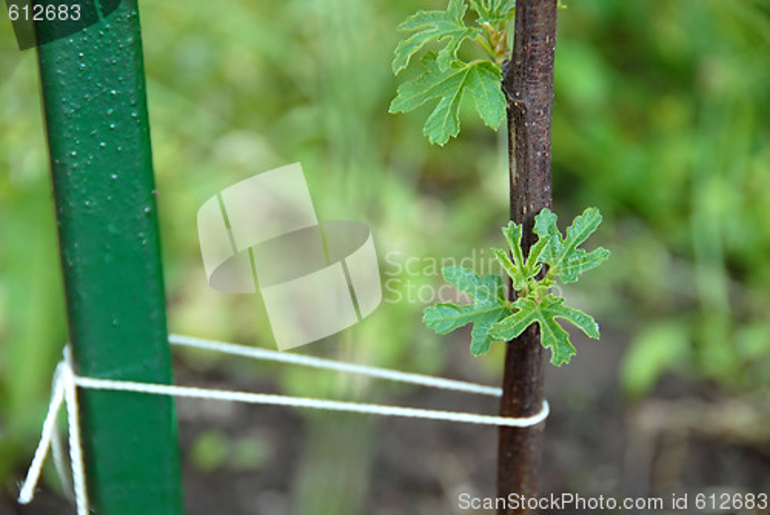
Teleop here, how wide is the green leaf seen at 453,96 so I can set the jaws? (Unit: centimeters) 3.1 centimeters
The leaf cluster at stake seen at 525,287 width? (Unit: centimeters) 5.7 centimeters
closer one? the green leaf seen at 453,96 / the white twine seen at 334,366 the green leaf
How far back from the lens is the leaf cluster at stake seen at 525,287? (Unit: centimeters) 35.8 centimeters
